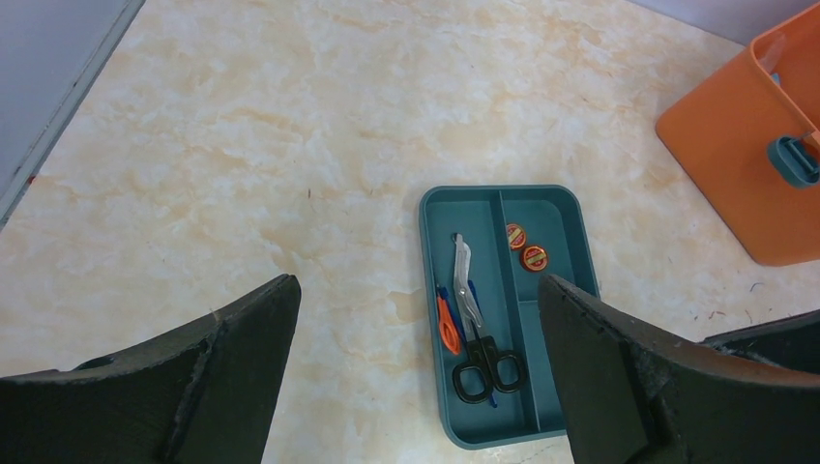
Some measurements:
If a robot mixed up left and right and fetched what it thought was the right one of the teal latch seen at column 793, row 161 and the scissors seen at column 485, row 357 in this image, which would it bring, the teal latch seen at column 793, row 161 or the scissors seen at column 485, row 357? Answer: the scissors
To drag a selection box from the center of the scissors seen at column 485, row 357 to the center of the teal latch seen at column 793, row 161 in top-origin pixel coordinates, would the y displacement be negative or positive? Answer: negative
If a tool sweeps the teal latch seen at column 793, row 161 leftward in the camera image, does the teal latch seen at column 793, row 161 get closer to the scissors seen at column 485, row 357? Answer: yes
